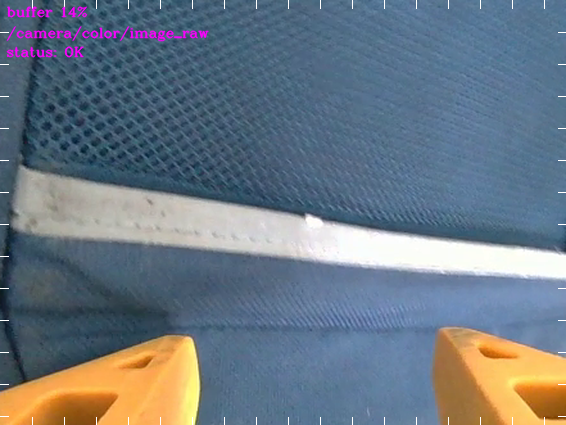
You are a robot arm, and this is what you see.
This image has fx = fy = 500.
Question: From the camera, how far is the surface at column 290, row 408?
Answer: About 11.6 centimetres

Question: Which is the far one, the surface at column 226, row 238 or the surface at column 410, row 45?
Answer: The surface at column 410, row 45

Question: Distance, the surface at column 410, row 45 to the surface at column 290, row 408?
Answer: About 8.9 centimetres

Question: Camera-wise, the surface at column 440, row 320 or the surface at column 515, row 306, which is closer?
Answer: The surface at column 440, row 320

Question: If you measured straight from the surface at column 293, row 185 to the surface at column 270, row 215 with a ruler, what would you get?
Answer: About 0.8 centimetres

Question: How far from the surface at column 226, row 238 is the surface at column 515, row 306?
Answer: About 11.5 centimetres

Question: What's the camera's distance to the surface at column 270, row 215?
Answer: About 10.2 centimetres

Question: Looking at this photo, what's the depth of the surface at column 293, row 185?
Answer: About 10.5 centimetres

